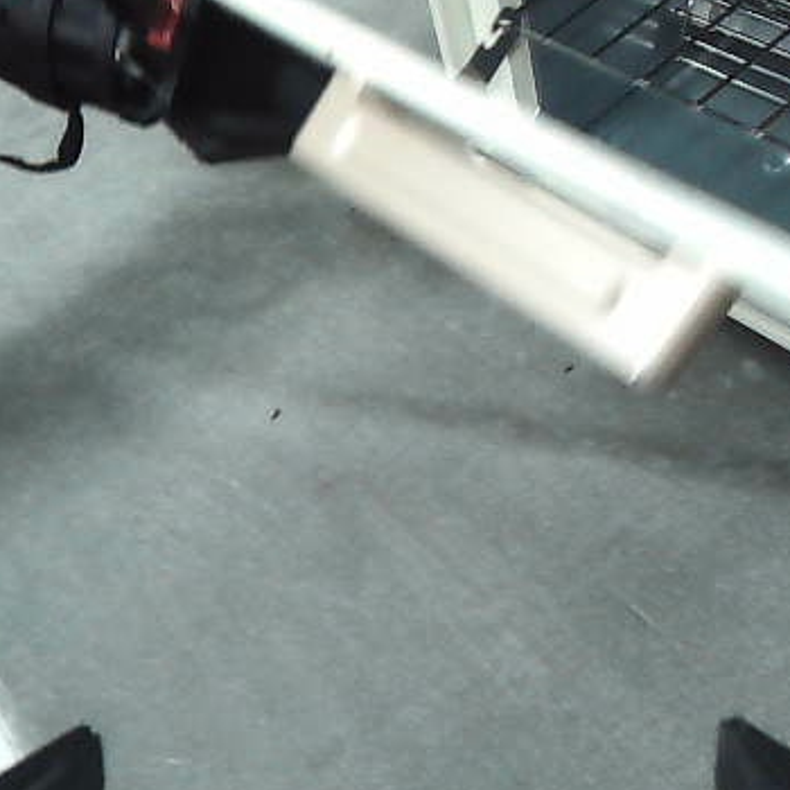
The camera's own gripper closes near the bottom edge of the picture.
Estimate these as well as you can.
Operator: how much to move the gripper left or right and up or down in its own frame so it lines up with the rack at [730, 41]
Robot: right 0.135 m / up 0.101 m
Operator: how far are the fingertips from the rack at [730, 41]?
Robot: 0.405 m
